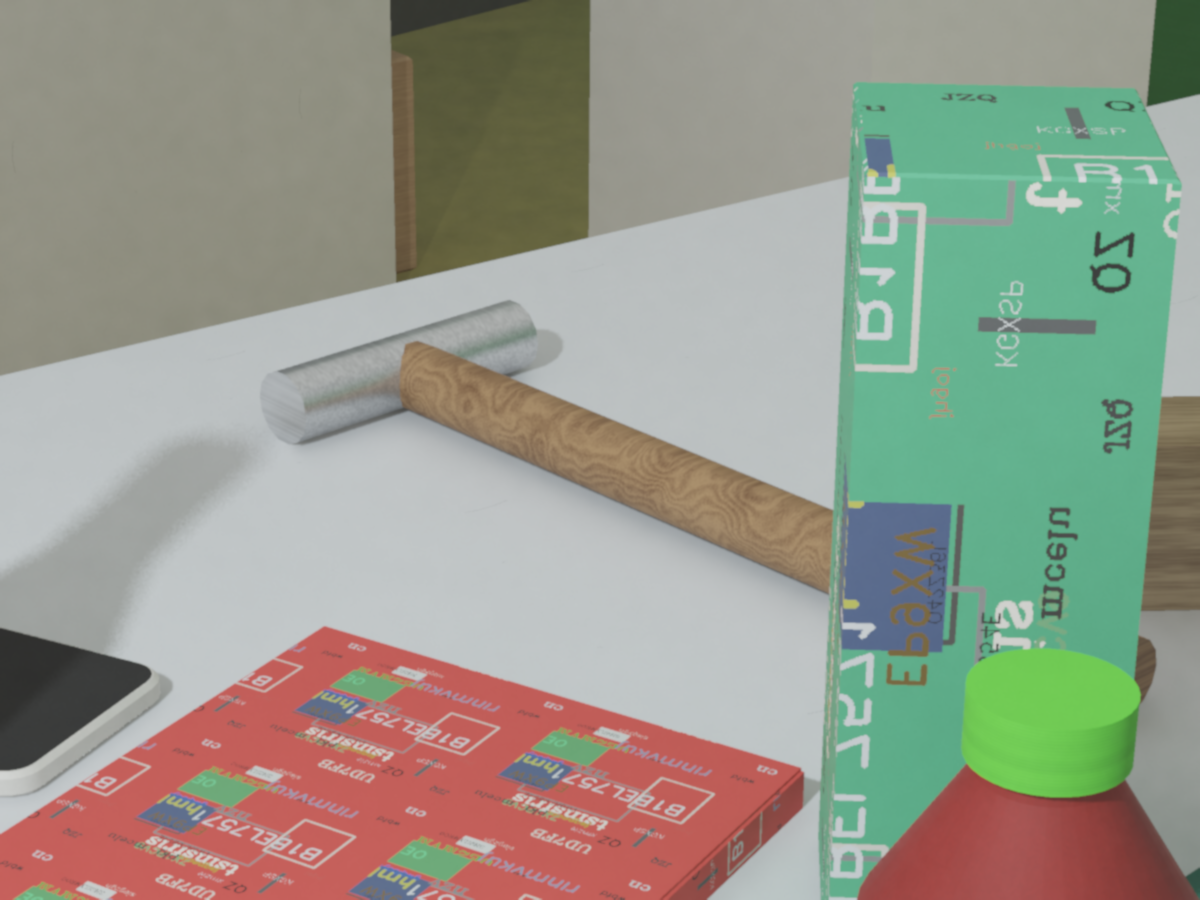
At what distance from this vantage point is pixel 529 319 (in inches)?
40.19

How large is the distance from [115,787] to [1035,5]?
130.6cm

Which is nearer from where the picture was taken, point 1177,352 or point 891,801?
point 891,801

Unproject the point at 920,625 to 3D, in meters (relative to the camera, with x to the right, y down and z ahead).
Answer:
(0.072, 0.040, 0.612)

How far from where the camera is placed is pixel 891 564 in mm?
606

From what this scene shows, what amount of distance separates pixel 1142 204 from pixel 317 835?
0.272 metres

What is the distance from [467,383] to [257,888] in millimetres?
315

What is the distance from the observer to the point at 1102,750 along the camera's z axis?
46.1cm

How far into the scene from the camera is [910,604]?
0.610m

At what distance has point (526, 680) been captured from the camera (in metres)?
0.803

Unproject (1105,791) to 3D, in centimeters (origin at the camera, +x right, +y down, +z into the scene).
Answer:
(8.7, 5.9, 46.8)

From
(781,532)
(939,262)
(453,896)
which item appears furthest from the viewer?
(781,532)

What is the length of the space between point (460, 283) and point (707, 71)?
2.829ft

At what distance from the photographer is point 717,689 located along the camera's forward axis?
0.799 metres

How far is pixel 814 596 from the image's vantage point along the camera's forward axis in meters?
0.856

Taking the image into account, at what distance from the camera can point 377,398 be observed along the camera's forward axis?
97.4 centimetres

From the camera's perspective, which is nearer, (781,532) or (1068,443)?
(1068,443)
